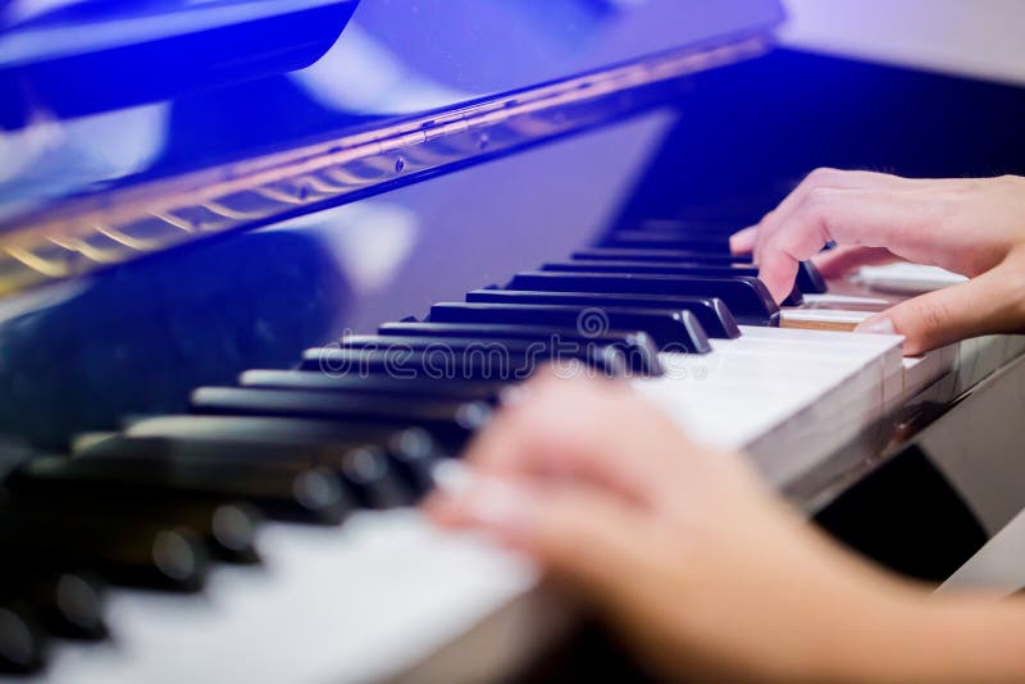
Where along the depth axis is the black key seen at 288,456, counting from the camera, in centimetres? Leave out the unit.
41.5

